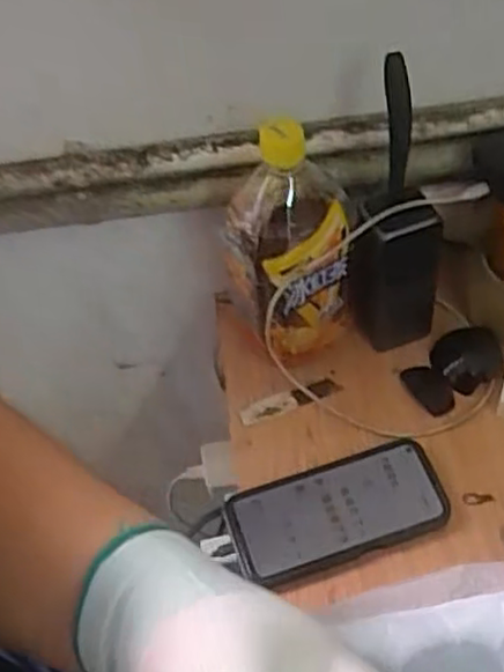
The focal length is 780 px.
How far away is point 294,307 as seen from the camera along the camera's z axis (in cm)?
63.4

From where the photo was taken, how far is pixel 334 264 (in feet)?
2.04

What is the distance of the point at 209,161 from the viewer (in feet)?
2.13

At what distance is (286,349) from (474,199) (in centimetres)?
19.2

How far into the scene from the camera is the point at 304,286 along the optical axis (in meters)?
0.62

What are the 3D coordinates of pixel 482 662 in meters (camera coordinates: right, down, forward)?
(0.126, 0.177, 0.390)

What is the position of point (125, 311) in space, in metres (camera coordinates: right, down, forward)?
(-0.122, -0.018, 0.818)

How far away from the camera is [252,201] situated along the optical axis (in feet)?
2.15

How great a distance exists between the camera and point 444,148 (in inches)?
26.33

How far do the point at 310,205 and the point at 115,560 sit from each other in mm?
438

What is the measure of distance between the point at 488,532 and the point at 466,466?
2.55 inches

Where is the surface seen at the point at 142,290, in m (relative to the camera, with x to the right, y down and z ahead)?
(-0.102, -0.037, 0.797)

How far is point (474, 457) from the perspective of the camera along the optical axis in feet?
2.04

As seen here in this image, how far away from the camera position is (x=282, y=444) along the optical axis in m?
0.65

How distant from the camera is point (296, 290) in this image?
62.1 centimetres

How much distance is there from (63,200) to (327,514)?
320mm

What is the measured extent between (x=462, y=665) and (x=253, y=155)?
0.42 meters
